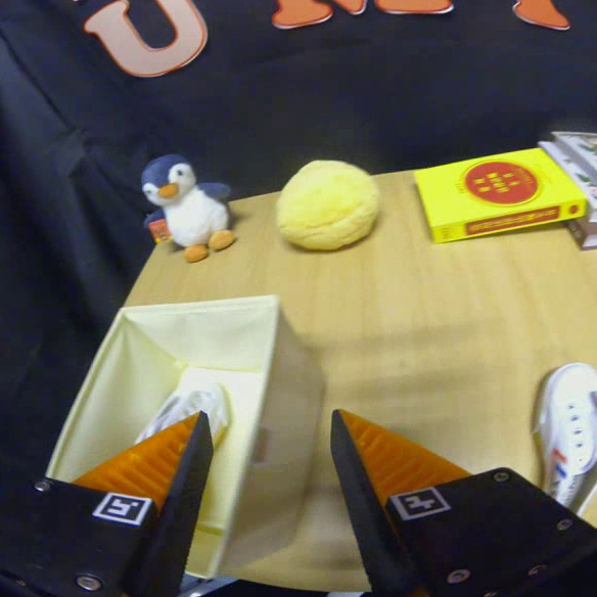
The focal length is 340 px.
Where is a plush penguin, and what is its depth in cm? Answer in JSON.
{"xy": [187, 204], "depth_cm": 59.5}
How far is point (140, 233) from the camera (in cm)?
104.5
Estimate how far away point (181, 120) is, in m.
0.73
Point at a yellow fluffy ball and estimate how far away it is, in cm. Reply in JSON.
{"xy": [328, 204], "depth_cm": 46.0}
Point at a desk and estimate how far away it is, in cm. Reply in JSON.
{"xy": [440, 328], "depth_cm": 36.3}
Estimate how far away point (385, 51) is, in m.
0.46
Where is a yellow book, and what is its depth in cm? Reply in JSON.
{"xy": [498, 192], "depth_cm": 39.9}
